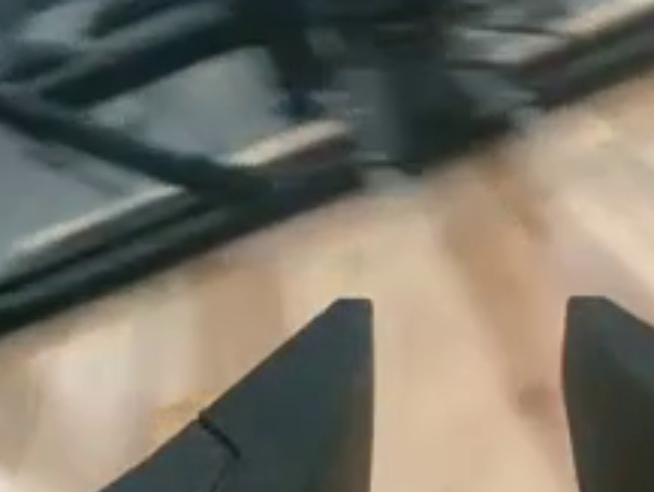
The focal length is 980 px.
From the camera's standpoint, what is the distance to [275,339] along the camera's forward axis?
1.810 feet

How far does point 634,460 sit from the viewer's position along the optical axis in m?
0.084

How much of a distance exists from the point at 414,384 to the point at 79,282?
321mm

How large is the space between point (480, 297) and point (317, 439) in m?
0.440

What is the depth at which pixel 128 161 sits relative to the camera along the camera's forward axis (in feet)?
2.233

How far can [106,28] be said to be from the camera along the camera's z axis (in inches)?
48.39

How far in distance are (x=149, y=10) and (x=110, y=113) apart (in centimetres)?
15.6

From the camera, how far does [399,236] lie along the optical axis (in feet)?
1.960

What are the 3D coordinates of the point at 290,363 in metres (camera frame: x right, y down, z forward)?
(-0.003, 0.010, 0.087)

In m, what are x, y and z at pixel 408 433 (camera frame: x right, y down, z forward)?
(0.037, 0.081, 0.435)

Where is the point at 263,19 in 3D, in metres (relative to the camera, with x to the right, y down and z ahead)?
(-0.076, -0.278, 1.182)

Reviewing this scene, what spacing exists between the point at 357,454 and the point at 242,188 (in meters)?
0.620

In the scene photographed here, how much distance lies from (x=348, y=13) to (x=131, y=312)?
0.244 meters

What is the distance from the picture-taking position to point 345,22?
0.640m

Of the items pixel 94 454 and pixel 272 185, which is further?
pixel 272 185

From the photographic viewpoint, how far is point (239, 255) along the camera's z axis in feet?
2.191

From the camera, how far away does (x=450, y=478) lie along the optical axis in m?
0.399

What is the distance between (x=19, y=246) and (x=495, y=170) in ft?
1.338

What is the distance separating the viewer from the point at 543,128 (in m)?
0.657
